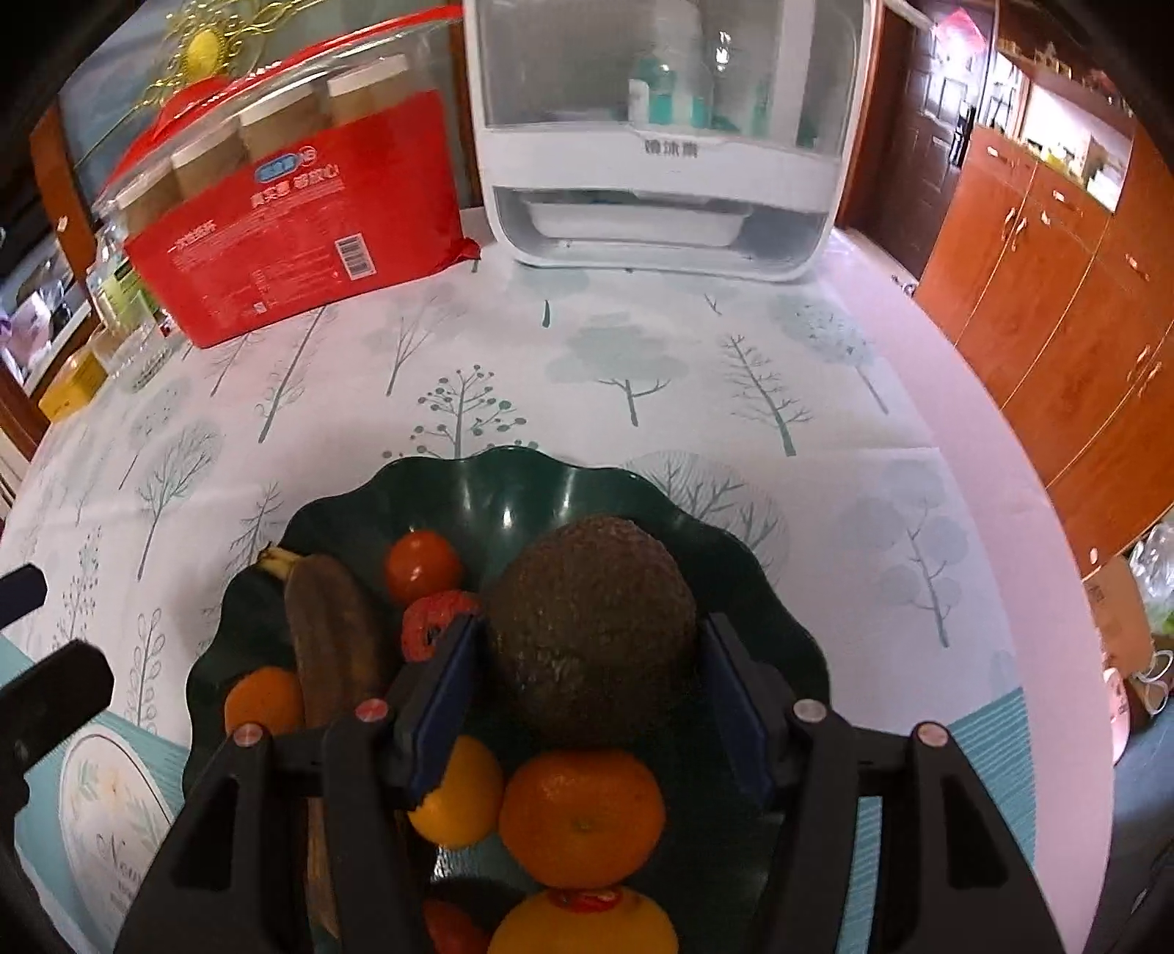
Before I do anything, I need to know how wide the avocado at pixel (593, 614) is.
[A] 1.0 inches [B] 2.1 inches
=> B
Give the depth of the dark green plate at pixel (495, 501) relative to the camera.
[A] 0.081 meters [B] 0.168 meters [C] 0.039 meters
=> B
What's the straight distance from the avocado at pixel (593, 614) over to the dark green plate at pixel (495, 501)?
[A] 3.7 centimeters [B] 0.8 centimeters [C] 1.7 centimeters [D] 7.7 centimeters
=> D
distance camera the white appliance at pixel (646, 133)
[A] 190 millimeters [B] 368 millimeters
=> A
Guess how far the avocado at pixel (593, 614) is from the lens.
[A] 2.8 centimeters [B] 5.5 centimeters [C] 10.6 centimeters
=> C
